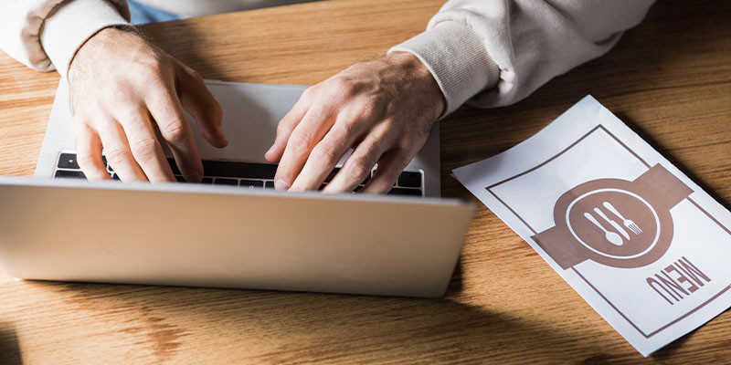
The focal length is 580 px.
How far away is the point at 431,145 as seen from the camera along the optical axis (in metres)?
0.71

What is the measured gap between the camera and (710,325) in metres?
0.58

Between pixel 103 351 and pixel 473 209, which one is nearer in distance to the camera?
pixel 473 209

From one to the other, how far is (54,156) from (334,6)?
434mm

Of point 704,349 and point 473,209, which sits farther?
point 704,349

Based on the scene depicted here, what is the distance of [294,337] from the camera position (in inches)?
22.1

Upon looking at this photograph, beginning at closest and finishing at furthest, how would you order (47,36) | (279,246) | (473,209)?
(473,209) → (279,246) → (47,36)

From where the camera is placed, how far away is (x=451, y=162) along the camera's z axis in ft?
2.29

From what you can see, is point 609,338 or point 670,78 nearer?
point 609,338

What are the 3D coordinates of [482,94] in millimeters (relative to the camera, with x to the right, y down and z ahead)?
(153, -116, 758)

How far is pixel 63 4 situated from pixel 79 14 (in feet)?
0.10

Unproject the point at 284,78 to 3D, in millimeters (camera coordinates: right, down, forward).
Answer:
(-108, -140, 772)

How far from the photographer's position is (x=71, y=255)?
0.53m

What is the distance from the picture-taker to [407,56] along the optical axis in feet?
2.42

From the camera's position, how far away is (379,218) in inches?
17.6

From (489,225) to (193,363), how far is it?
34cm

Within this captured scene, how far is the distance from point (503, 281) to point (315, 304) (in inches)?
7.8

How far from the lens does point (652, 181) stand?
0.68 meters

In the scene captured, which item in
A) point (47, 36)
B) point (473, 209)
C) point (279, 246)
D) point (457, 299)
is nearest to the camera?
point (473, 209)

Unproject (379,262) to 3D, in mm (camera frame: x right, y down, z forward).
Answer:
(13, 72, 519)

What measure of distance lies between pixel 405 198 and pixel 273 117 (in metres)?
0.34

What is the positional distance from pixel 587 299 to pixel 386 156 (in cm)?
26

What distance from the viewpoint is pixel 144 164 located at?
0.60m
